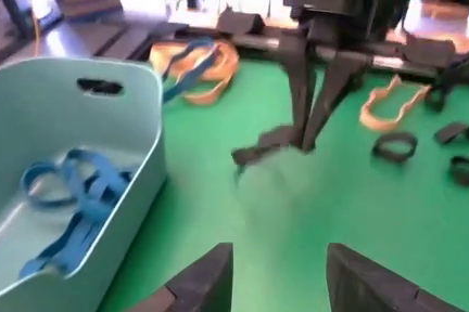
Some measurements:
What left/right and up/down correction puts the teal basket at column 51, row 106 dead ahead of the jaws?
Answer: left 23.8 cm; up 1.8 cm
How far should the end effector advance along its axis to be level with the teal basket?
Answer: 31.6 cm
